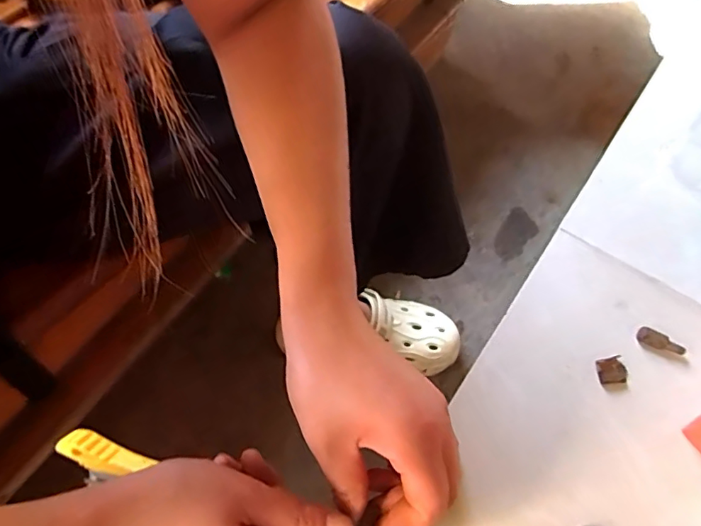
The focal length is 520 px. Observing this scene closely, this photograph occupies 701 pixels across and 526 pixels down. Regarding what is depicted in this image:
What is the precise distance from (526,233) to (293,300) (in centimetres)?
79.2

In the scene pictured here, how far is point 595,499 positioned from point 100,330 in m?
0.537

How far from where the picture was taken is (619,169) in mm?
514

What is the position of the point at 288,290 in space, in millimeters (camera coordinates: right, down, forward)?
(-35, 15, 284)

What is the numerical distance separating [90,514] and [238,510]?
0.066 meters

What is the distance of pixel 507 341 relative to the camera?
1.165 feet

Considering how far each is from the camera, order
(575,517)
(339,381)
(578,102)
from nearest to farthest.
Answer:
(339,381) < (575,517) < (578,102)

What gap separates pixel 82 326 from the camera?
0.590 meters

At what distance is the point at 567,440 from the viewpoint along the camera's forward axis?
32.3 centimetres

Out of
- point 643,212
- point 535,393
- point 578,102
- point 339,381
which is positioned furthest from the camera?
point 578,102

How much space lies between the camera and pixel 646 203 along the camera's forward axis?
48.4 cm

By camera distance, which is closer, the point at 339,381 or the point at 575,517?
the point at 339,381

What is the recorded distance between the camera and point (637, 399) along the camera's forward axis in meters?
0.346

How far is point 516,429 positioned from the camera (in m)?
0.324

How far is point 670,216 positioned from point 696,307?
10.9 cm

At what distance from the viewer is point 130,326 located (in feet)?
2.057

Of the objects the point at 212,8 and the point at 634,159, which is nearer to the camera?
the point at 212,8

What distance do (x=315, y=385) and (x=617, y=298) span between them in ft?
0.784

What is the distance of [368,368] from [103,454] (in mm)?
163

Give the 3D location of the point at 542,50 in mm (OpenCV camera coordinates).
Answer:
(434, -481, 1268)

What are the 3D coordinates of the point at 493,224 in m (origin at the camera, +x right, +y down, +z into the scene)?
(0.256, -0.067, 0.974)

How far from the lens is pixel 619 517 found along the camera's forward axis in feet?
0.983
